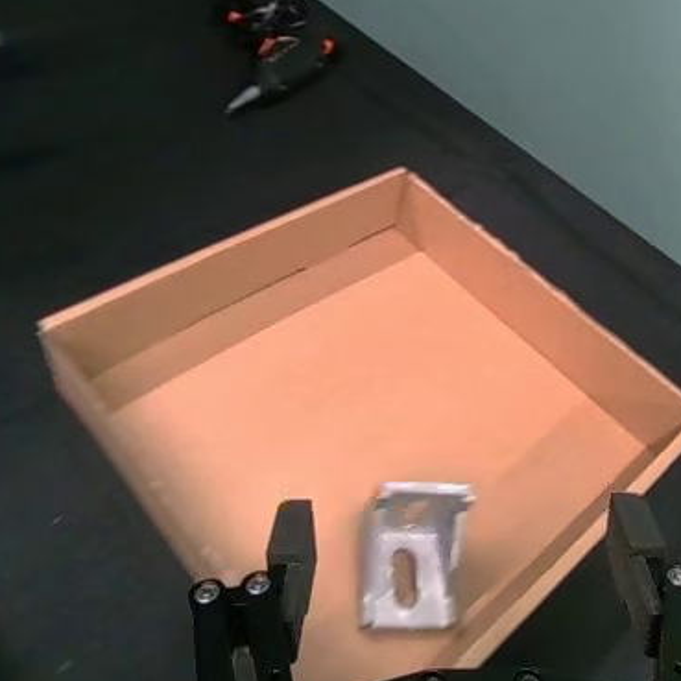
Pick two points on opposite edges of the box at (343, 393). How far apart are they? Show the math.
Physical size: about 19.9 cm
Edge pixels: (202, 251), (545, 595)
Size in the image = sqrt((545 - 202)^2 + (595 - 251)^2) = 486 px
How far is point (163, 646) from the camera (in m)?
0.248
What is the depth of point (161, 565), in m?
0.266
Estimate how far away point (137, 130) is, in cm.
43.8
